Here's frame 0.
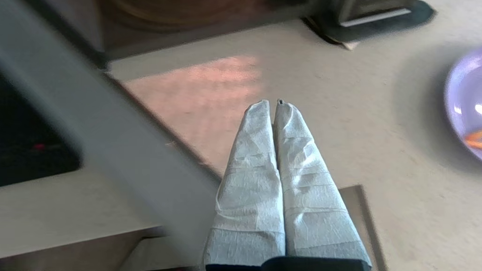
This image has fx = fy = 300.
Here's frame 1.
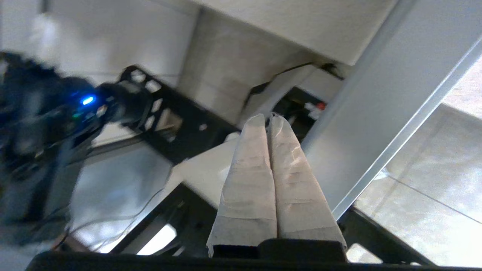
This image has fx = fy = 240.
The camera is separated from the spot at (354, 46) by 33.3cm.
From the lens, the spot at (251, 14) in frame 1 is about 37.9cm away.
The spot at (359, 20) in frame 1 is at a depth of 32.4cm.
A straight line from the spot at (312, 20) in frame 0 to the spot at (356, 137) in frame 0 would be 18.9cm long.
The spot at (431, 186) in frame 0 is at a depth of 40.3cm.
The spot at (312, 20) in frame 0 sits 45.8cm from the camera.
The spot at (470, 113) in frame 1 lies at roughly 30.0cm from the camera.
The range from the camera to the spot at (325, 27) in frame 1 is 34.2cm.
